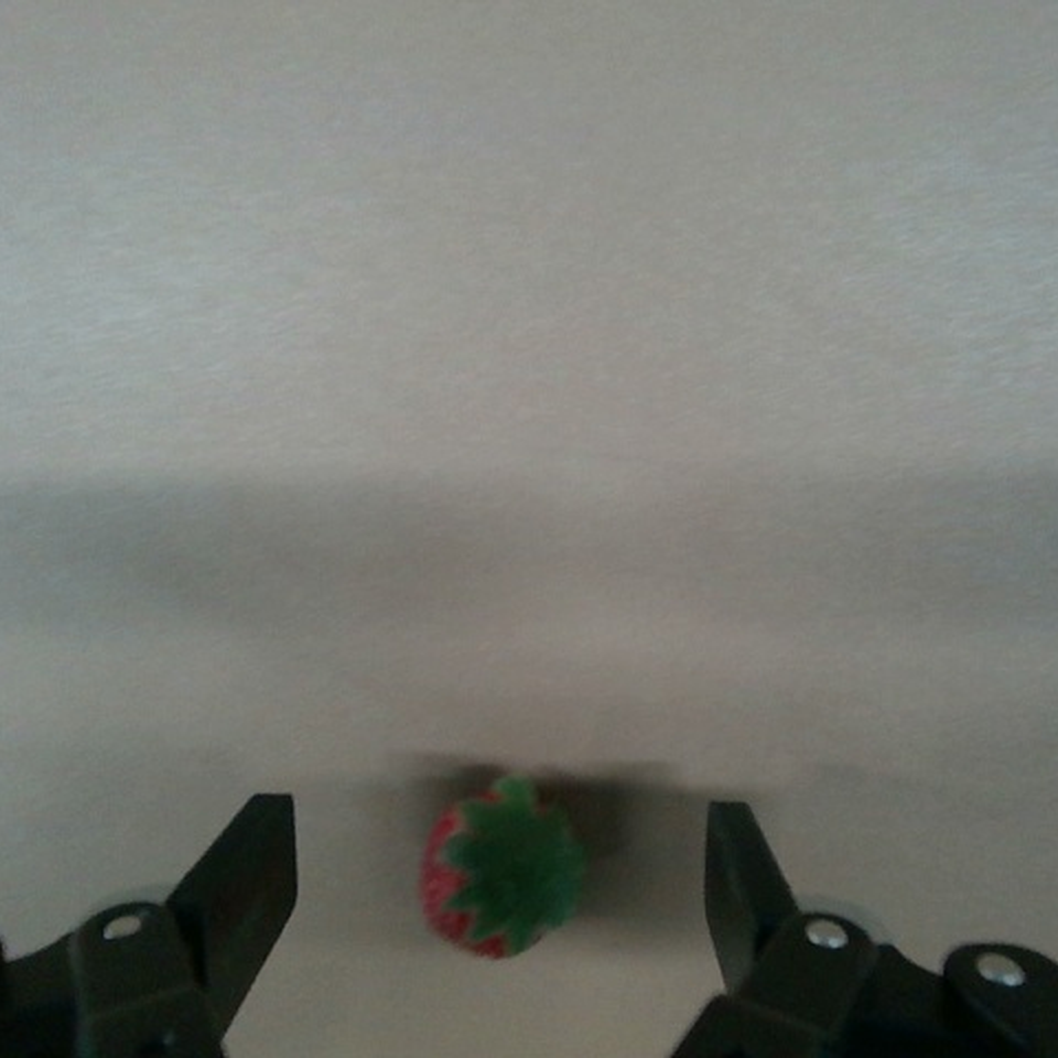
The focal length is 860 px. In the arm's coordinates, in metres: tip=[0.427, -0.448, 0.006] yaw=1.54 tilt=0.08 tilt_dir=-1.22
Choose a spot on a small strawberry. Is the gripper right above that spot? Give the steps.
Small strawberry: pixel (501, 869)
Where the gripper would land: (499, 861)
Gap right in the picture: about 0.002 m
Gap up in the picture: about 0.003 m
Picture right, in the arm's axes = (cos(yaw), sin(yaw)) = (cos(1.54), sin(1.54)) = (0.031, 1.000)
Picture up, in the arm's axes = (-sin(yaw), cos(yaw)) = (-1.000, 0.031)
Move = gap right * picture right + gap up * picture up = 0.002 * (0.031, 1.000) + 0.003 * (-1.000, 0.031) = (-0.003, 0.002) m
New position = tip + move = (0.427, -0.448) + (-0.003, 0.002) = (0.424, -0.446) m
Length of the move = sqrt((-0.003)^2 + 0.002^2) = 0.004 m
Lined up (within 0.02 m)? 0.004 < 0.02, so yes
